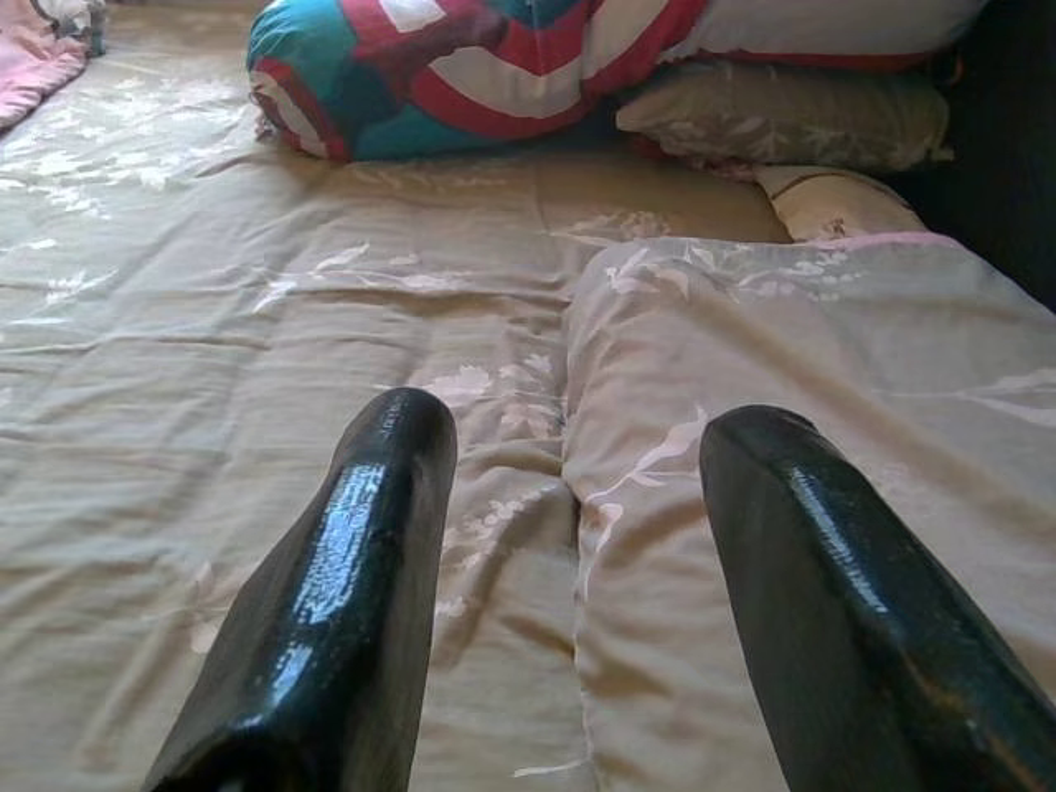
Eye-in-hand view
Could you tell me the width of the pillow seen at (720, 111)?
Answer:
112 millimeters.
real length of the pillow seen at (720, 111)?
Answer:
416 millimeters.
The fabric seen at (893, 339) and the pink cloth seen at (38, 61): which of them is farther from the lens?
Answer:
The pink cloth.
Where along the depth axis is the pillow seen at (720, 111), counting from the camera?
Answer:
800 millimeters.
